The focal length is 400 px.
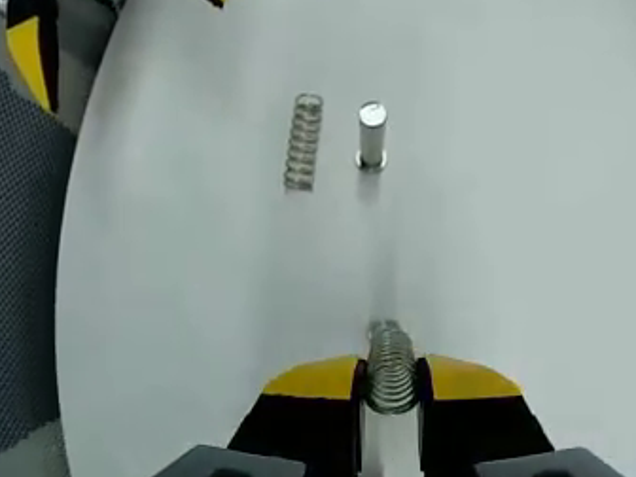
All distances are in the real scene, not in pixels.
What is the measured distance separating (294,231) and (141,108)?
0.438 feet

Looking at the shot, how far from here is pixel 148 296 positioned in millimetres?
215

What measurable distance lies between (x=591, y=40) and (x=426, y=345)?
0.782ft

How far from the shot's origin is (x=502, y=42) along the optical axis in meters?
0.217

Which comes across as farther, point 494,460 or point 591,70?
point 591,70

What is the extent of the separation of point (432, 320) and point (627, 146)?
0.171 m

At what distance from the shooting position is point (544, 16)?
21.8cm

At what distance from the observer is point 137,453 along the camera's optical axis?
0.661 feet

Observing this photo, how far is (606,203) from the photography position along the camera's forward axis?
19.4 cm

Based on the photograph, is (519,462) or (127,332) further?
(127,332)

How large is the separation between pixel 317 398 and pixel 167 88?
0.722ft

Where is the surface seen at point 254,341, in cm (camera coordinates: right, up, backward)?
(-3.4, -5.4, -20.5)

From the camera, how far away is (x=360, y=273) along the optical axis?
0.672ft

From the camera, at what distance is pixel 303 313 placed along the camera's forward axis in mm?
205

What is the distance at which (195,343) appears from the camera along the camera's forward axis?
0.683ft

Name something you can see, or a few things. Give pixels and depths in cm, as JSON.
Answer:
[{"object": "loose spring", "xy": [301, 139], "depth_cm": 21.3}]

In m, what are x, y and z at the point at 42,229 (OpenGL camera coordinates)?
(-0.202, -0.002, -0.243)

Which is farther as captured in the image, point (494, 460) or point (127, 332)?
point (127, 332)
